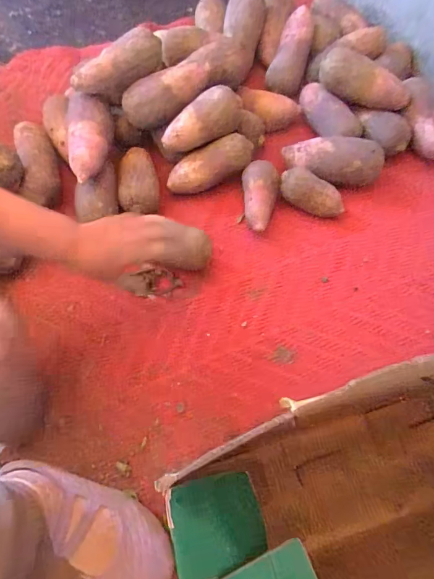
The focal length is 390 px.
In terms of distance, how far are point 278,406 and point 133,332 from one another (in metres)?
0.244

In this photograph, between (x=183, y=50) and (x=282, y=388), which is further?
(x=183, y=50)

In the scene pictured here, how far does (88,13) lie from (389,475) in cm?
105.8

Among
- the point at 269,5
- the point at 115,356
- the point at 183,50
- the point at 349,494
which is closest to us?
the point at 349,494

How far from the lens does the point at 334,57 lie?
0.650 m

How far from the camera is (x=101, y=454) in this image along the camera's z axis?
0.530 meters

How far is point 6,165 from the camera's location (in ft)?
1.884

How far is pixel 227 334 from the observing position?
0.596 m

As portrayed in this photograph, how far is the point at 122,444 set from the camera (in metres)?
0.539

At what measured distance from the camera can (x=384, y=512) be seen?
0.495 metres

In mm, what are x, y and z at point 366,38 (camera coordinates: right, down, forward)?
(273, -461, 698)

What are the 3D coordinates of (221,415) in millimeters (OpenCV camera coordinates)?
(6, 179, 557)

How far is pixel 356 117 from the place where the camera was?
68.1 cm

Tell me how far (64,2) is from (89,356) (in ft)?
2.637

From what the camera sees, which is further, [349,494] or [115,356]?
[115,356]

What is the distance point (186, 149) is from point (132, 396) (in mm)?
401

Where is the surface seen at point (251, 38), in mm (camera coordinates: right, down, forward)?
(68, -494, 744)

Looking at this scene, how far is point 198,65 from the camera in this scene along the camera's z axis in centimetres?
59.6

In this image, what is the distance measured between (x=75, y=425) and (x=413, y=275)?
56.0 cm

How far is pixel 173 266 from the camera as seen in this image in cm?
61.8

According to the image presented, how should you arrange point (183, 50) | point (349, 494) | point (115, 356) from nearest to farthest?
point (349, 494) → point (115, 356) → point (183, 50)

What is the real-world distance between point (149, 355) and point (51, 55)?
650 mm
